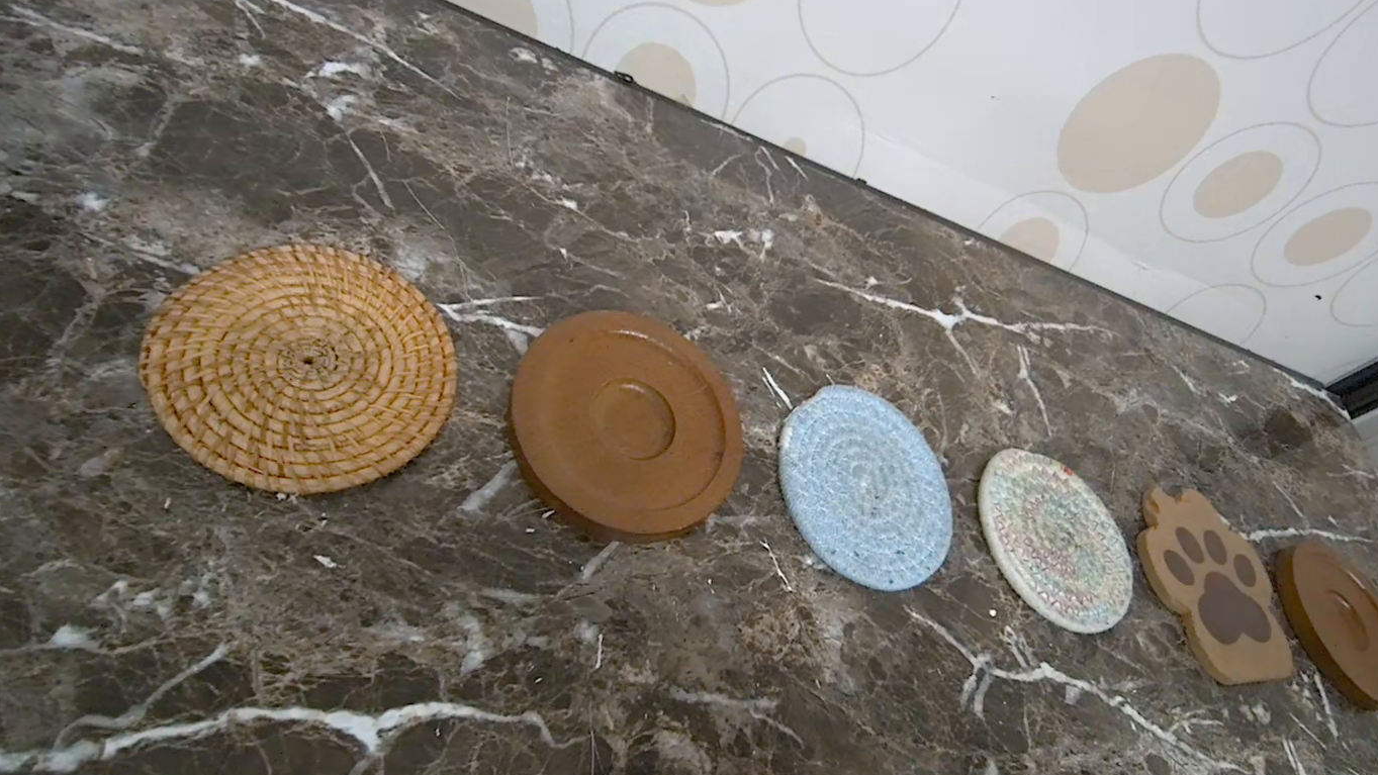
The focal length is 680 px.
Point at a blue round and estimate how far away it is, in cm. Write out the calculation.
Position in the image: (862, 478)
Endpoints: (806, 401), (925, 579)
Span in the image = √((925 − 806)² + (579 − 401)²) = 214 px
True span ≈ 10.4 cm
Distance from the camera = focal length × true span ÷ span in the image = 680 × 10.4 ÷ 214 = 33.0 cm
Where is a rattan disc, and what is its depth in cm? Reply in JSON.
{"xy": [296, 364], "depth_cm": 26.5}
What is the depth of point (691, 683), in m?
0.275
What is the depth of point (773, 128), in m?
0.504
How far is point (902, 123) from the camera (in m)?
0.502
